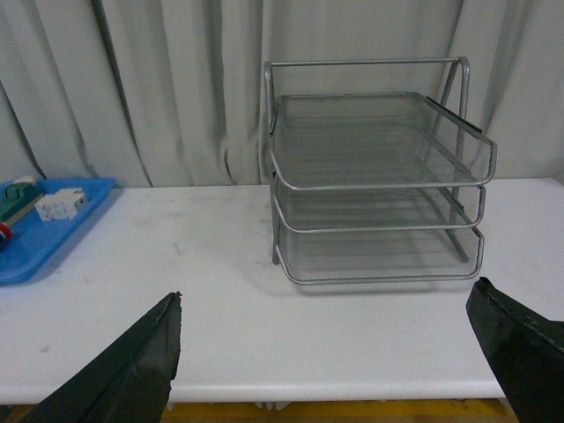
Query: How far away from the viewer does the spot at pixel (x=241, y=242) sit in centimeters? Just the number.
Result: 58.1
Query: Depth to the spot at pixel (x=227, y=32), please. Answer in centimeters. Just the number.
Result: 56.7
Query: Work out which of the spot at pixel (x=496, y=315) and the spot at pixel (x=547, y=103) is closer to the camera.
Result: spot at pixel (x=496, y=315)
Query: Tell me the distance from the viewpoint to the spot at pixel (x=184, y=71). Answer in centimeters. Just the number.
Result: 60.1
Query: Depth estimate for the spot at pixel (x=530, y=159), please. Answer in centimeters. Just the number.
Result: 71.3
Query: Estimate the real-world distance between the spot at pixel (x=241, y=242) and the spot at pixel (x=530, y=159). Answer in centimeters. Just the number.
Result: 61.5
